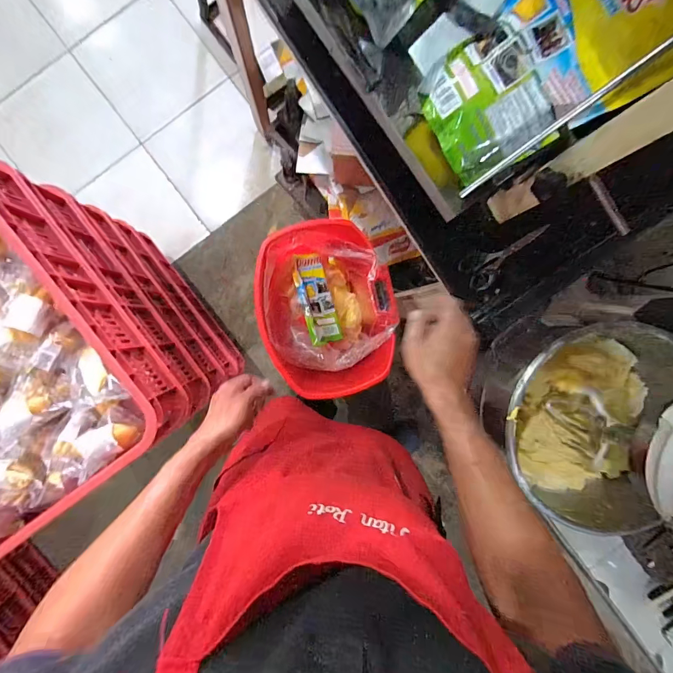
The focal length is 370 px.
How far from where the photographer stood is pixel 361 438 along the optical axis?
2.597 ft

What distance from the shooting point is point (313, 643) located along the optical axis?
0.683ft

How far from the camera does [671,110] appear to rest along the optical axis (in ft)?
0.893

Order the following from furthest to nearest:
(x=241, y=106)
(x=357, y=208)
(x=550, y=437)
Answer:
1. (x=241, y=106)
2. (x=357, y=208)
3. (x=550, y=437)

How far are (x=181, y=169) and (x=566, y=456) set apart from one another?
1556mm

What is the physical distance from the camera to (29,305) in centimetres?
56.1

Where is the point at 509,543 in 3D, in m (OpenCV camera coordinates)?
(0.185, 0.221, 0.394)

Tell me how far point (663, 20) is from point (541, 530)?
0.488m

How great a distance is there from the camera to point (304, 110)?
1043 millimetres

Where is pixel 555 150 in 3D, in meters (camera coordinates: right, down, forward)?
(0.234, -0.198, 0.394)

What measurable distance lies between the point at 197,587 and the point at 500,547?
31.6cm

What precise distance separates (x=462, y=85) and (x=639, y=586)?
1.691 meters

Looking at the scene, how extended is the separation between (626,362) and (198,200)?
56.25 inches

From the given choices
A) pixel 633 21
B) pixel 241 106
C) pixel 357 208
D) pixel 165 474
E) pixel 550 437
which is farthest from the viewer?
pixel 241 106

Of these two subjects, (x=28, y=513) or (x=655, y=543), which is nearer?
(x=28, y=513)

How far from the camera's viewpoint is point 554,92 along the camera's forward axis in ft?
1.185

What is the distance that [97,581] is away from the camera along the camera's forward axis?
37.1cm

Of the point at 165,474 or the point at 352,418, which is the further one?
the point at 352,418

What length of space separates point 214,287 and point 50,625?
1171 mm

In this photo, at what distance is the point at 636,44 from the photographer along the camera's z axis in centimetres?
33.2

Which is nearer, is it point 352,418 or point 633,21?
point 633,21

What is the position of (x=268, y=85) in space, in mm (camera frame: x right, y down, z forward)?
(-211, -782, 1152)

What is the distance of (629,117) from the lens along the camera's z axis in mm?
301
